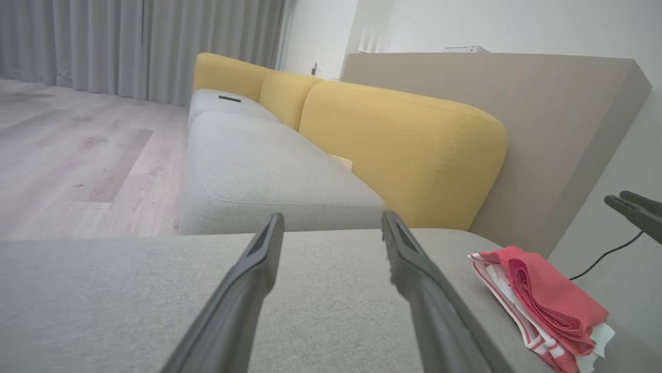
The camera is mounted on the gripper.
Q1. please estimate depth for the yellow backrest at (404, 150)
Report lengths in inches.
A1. 32.0 inches.

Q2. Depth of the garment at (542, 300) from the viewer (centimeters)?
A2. 31.1 centimeters.

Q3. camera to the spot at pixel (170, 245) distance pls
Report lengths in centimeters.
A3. 33.3 centimeters.

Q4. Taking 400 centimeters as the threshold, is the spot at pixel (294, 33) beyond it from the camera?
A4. No.

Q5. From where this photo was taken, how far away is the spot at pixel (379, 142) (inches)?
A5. 36.3 inches.

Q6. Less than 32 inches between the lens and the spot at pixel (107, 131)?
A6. No.

